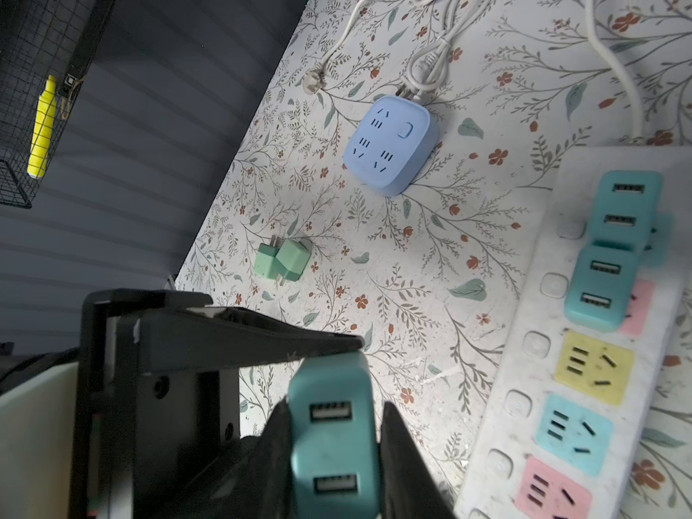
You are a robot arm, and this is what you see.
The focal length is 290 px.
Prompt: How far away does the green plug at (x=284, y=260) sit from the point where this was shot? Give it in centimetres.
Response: I'd say 40.9 centimeters.

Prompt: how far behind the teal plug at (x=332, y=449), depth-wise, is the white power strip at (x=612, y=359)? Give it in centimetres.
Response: I'd say 10.8 centimeters.

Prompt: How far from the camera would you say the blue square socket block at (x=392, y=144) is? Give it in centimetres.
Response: Depth: 33.1 centimeters.

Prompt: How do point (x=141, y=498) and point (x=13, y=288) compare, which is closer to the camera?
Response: Looks like point (x=141, y=498).

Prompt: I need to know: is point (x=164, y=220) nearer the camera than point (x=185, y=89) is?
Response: No

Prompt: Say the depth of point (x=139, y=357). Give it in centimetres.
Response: Estimated at 9.9 centimeters.

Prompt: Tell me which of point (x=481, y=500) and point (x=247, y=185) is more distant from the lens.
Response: Point (x=247, y=185) is more distant.

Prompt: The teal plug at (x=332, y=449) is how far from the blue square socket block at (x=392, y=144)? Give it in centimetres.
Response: I get 30.8 centimeters.

